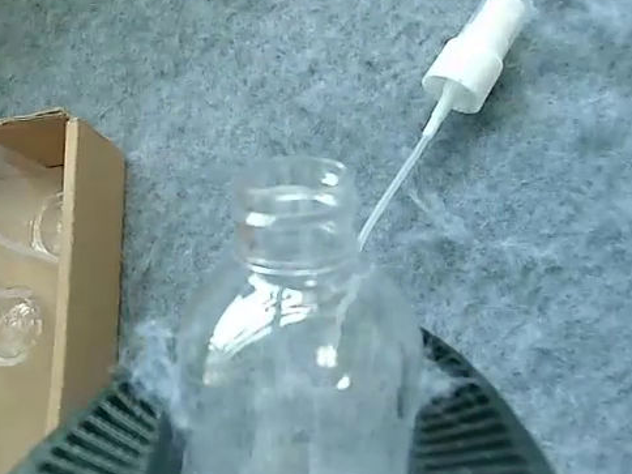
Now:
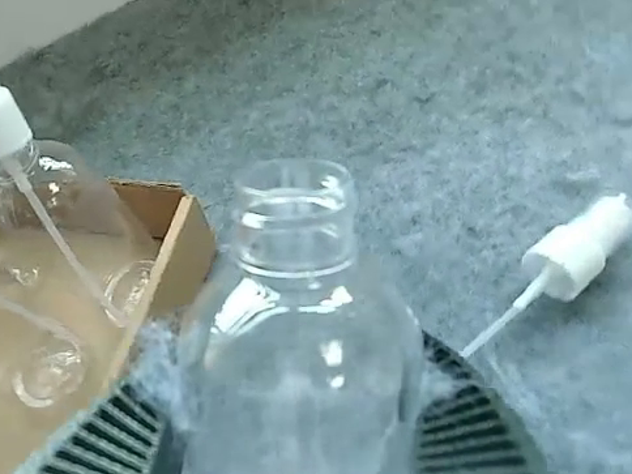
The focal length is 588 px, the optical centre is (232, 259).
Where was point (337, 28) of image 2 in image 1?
out of view
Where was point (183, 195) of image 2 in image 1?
[67, 119]
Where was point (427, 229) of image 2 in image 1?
[326, 75]
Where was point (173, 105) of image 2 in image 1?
[33, 5]
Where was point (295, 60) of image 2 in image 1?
out of view
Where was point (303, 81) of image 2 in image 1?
out of view
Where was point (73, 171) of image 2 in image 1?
out of view
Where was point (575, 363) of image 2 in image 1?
[491, 174]
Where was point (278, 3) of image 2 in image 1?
out of view
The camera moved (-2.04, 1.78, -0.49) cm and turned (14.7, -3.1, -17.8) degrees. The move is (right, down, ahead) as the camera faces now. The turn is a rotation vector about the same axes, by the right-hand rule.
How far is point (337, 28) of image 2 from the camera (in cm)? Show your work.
Match in image 1: out of view, so can't triangulate
Depth by eye ≈ 33.4 cm
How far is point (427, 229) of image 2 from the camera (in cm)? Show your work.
Match in image 1: (326, 75)
Lens distortion: small
Without the rotation = (326, 75) rotated by (-14.7, 3.1, 17.8) degrees = (382, 269)
Shift in x = 382 − 427 = -45 px
Pixels from centre = 382 − 232 = 150 px
Depth = (focal length × move right − pixels from centre × move ahead) / shift = (588 × (-2.04) − 150 × (-0.49)) / (-45) = (-1199.52 − (-73.5)) / (-45) = -1126.02 / (-45) = 25.0 cm
